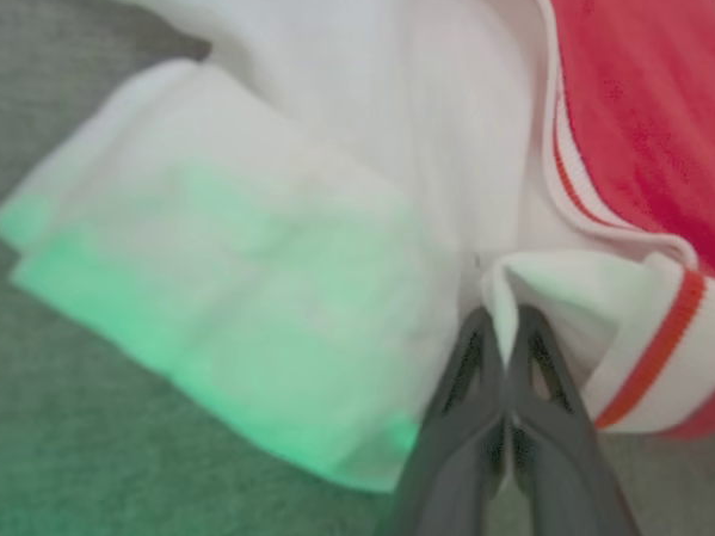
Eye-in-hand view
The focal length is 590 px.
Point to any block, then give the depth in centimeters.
No block visible.

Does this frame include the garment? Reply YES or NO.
YES.

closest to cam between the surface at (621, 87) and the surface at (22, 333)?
surface at (22, 333)

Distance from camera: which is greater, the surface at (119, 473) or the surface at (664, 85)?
surface at (664, 85)

